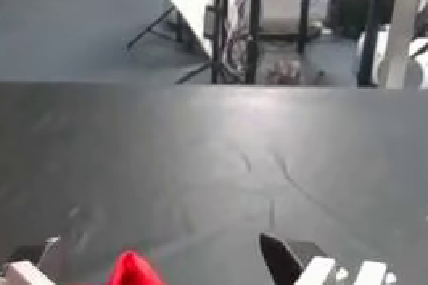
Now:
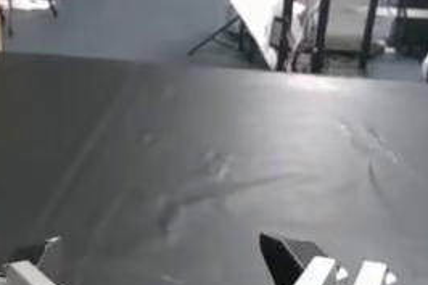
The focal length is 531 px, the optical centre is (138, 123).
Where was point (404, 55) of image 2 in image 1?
[340, 36]
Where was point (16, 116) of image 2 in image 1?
out of view
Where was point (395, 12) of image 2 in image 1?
out of view
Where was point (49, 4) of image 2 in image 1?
out of view
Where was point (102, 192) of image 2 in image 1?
out of view
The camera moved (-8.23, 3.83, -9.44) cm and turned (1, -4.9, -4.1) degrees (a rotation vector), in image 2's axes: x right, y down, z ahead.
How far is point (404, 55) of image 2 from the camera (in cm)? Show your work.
Match in image 1: (340, 36)
Lens distortion: small
Without the rotation = (340, 36) rotated by (-1, 4.9, 4.1) degrees = (399, 59)
Parallax in x = 399 - 404 = -5 px, too small to triangulate
Depth: about 360.6 cm
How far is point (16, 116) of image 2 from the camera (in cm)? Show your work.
Match in image 1: out of view, so can't triangulate
Depth: about 54.2 cm
